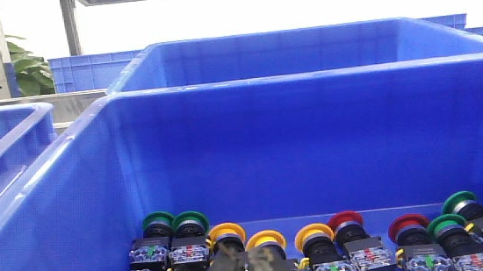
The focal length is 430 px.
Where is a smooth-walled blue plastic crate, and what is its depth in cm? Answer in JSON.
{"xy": [187, 62], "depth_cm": 69.5}
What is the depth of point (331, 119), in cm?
42.7
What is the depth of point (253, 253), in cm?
11.0
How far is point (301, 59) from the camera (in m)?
0.70
